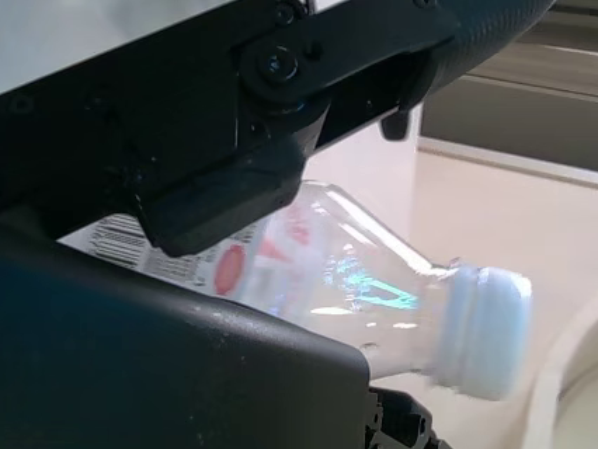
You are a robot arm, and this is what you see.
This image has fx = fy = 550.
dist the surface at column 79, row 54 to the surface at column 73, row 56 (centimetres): 0.3
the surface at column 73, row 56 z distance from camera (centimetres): 19.5
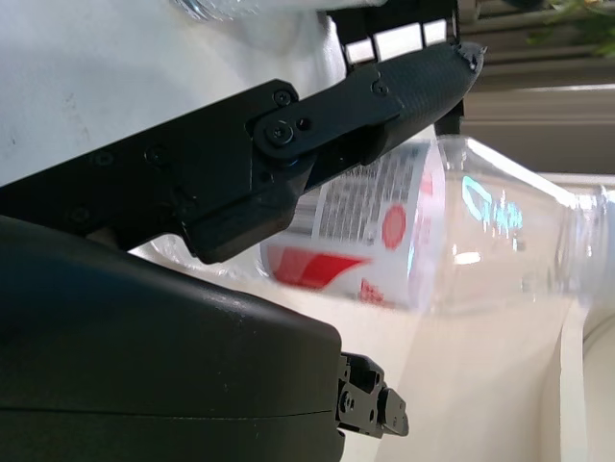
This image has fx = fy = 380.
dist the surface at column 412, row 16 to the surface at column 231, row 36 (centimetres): 12.8
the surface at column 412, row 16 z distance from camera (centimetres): 24.0
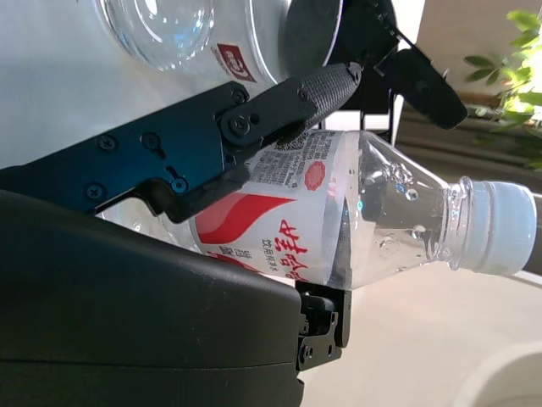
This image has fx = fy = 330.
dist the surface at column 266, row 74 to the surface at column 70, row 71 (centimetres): 8.1
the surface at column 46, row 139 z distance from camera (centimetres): 13.1
